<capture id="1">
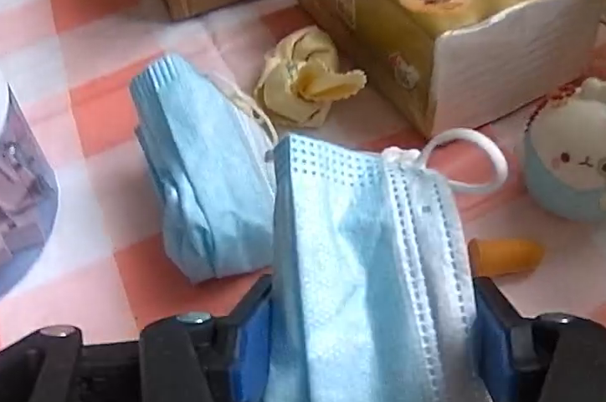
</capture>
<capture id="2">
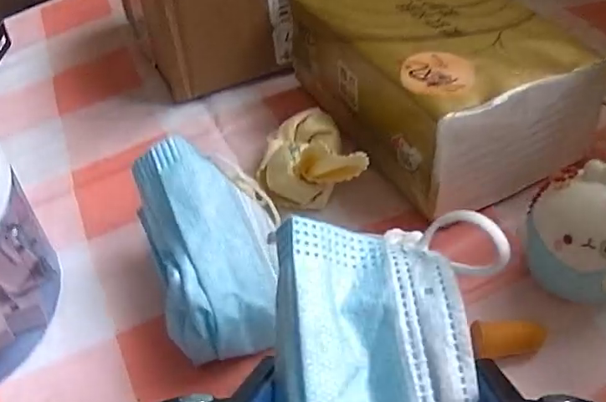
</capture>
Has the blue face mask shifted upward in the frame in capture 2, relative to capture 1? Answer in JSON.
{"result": "no"}
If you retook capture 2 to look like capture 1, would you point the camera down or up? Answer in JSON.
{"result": "down"}
